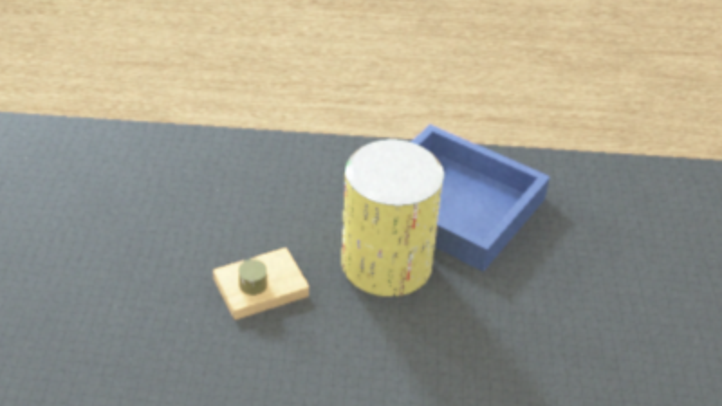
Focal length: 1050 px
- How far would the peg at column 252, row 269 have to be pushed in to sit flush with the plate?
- 18 millimetres
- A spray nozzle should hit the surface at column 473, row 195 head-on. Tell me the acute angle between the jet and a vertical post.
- 0°
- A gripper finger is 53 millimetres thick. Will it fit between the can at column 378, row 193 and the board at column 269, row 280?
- no
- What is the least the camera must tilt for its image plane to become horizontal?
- 47°
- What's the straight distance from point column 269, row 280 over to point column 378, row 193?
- 128 millimetres
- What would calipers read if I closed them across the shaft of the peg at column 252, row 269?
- 24 millimetres
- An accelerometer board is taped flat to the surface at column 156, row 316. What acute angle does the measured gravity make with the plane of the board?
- 90°
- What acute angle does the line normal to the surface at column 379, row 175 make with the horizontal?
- 90°
